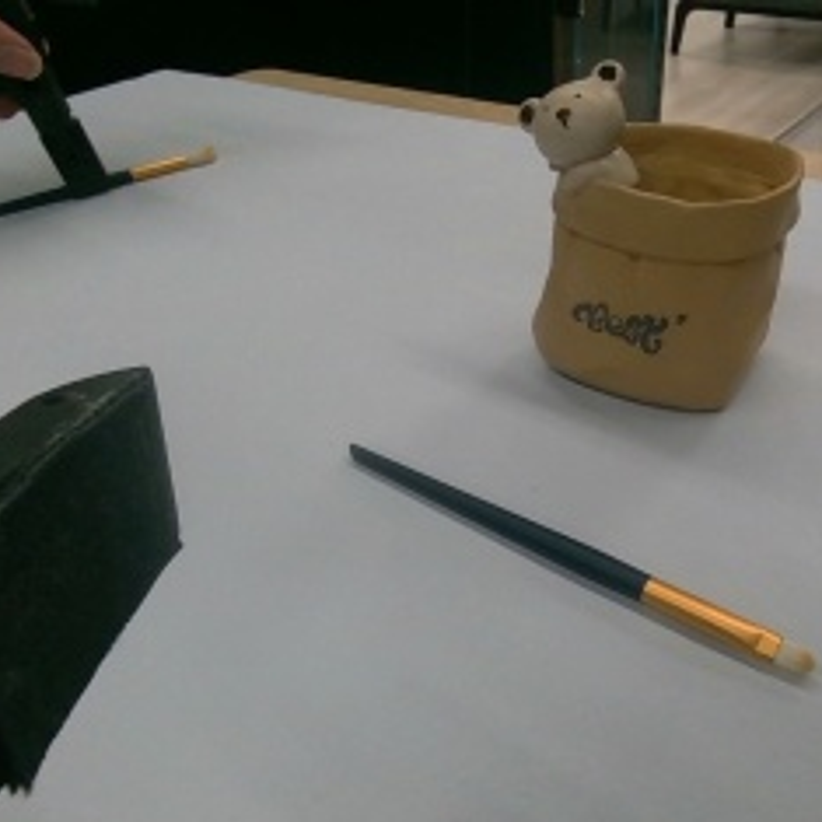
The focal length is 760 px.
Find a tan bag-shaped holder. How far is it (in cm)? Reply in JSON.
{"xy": [669, 243], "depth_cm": 22.6}
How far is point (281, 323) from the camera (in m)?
0.327
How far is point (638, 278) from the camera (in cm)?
23.7
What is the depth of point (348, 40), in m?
1.501
